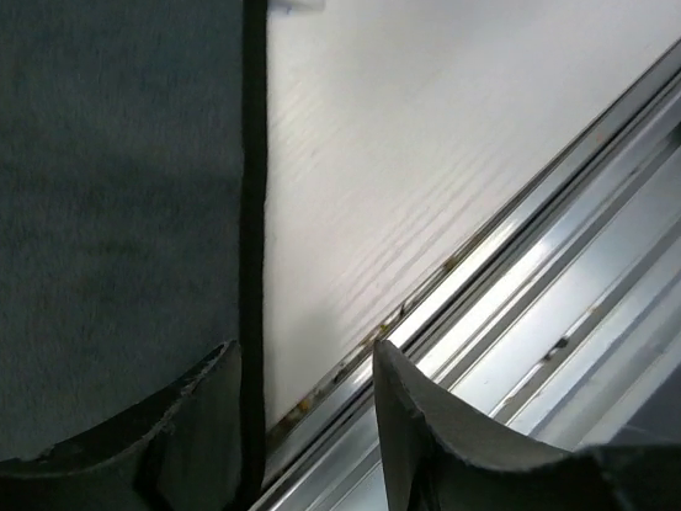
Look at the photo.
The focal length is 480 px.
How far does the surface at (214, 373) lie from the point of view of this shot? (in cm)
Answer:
~11.1 centimeters
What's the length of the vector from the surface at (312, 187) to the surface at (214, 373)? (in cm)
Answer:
~11.3 centimeters
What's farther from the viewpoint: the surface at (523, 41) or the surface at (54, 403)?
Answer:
the surface at (523, 41)
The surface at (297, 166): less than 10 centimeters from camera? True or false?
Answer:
false
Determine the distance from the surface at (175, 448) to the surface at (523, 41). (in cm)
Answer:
~22.5 centimeters
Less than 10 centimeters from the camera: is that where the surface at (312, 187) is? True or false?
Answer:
false
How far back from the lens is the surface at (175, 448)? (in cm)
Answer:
~8.0 centimeters
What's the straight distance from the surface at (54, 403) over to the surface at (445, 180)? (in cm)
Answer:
~18.8 centimeters
